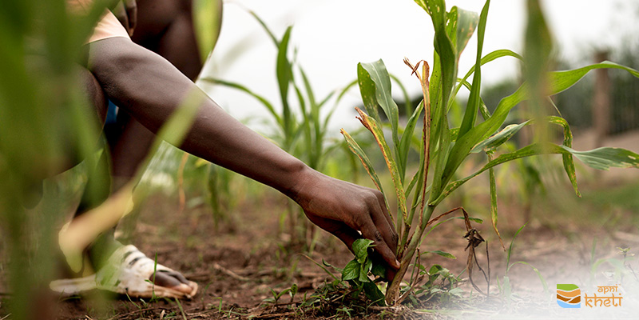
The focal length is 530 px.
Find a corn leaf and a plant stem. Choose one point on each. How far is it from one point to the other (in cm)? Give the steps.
Corn leaf: at (387, 158), depth ≈ 68.0 cm
Plant stem: at (407, 258), depth ≈ 65.7 cm
Offset across the image ≈ 12.5 cm
Depth offset = 68.0 − 65.7 = 2.3 cm
Distance = √(offset across the image² + depth offset²) = √(12.5² + 2.3²) = 12.7 cm
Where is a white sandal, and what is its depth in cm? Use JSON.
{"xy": [126, 278], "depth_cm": 87.6}
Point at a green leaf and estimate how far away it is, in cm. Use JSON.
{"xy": [285, 81], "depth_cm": 111.0}
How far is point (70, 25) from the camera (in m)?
0.28
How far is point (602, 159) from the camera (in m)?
0.62
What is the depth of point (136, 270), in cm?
89.4
